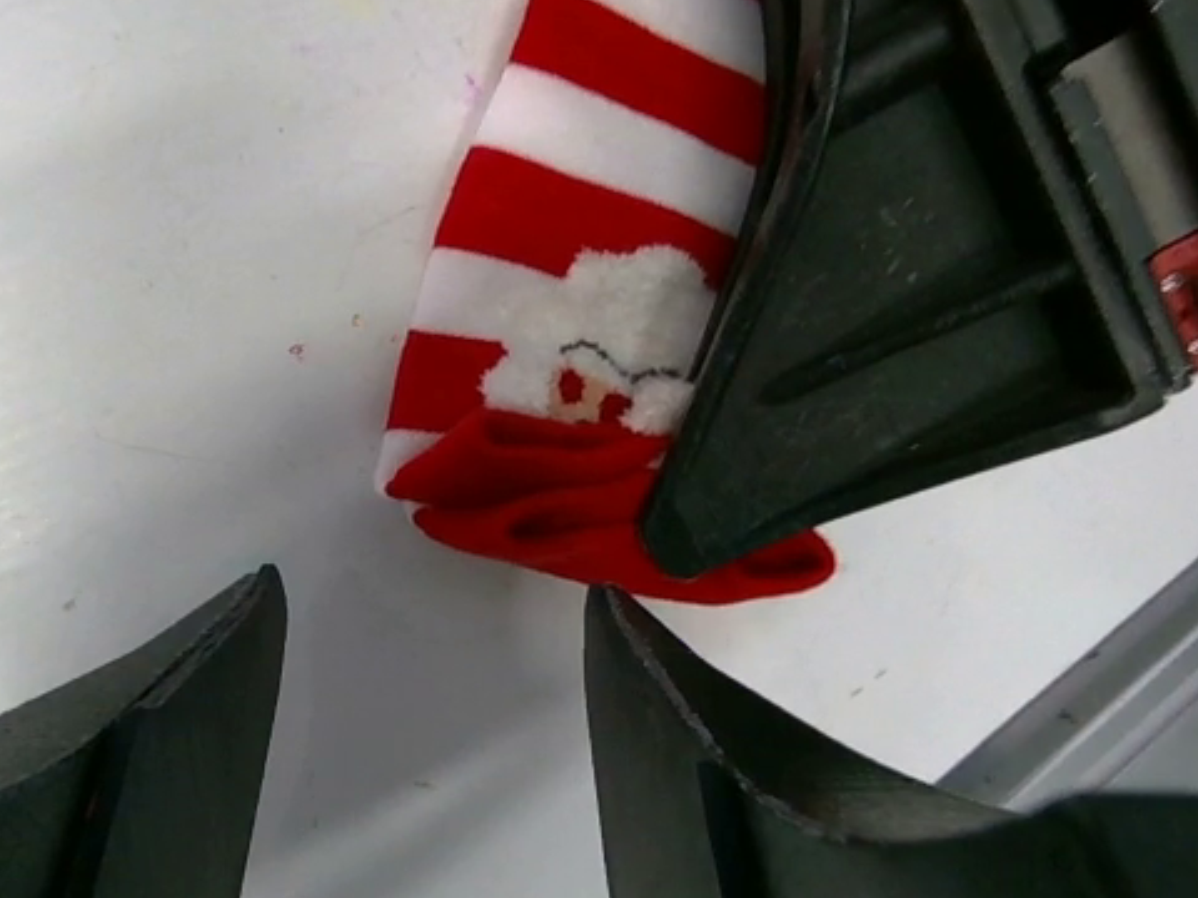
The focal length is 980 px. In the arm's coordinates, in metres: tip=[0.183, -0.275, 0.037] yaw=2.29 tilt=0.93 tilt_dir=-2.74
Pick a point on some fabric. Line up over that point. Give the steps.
Fabric: at (592, 215)
Going straight down, the gripper lands at: (374, 580)
Gap right in the picture ≈ 0.041 m
Gap up in the picture ≈ 0.070 m
Picture right, in the arm's axes = (cos(yaw), sin(yaw)) = (cos(2.29), sin(2.29)) = (-0.659, 0.752)
Picture up, in the arm's axes = (-sin(yaw), cos(yaw)) = (-0.752, -0.659)
Move = gap right × picture right + gap up × picture up = 0.041 × (-0.659, 0.752) + 0.070 × (-0.752, -0.659) = (-0.080, -0.015) m
Goal = tip + move = (0.183, -0.275) + (-0.080, -0.015) = (0.103, -0.290) m
Length of the move = √((-0.080)² + (-0.015)²) = 0.081 m
Lined up before moving (within 0.02 m)? 0.081 ≥ 0.02, so no
